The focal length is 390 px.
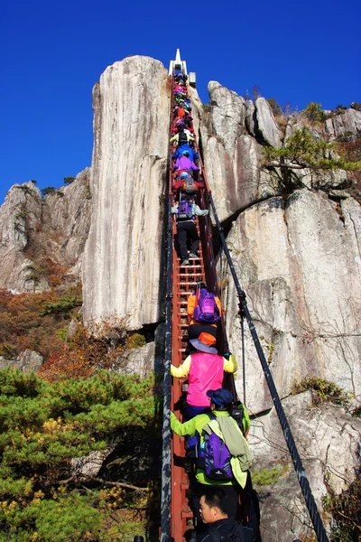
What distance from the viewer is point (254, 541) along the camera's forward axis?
307cm

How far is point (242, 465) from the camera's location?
3.26 metres

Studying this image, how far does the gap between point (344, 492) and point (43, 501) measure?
7.28 m

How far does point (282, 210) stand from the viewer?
14.0 m

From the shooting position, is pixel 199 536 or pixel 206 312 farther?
pixel 206 312

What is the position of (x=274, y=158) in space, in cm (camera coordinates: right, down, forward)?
(351, -418, 1432)

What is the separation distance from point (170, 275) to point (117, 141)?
12.0 metres

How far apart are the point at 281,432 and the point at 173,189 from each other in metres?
7.31

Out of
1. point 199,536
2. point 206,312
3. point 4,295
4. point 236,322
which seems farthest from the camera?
point 4,295

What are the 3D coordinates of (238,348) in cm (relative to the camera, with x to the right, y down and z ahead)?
(167, 221, 1104)

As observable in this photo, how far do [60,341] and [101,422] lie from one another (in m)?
16.8

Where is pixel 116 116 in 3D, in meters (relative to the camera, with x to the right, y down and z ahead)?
(-2.86, -6.91, 17.30)

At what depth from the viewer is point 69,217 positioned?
168 ft

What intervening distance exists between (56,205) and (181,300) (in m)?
48.4

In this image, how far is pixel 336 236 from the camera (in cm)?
1298

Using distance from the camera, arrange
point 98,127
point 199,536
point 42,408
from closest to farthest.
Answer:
point 199,536, point 42,408, point 98,127

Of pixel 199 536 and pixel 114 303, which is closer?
pixel 199 536

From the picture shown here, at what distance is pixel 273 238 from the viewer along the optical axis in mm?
13680

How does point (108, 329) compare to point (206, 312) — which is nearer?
point (206, 312)

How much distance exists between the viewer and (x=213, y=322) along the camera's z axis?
17.6ft

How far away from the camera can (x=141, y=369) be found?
14070 millimetres

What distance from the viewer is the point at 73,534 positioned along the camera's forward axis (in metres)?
6.49

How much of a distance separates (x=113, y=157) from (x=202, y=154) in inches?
154
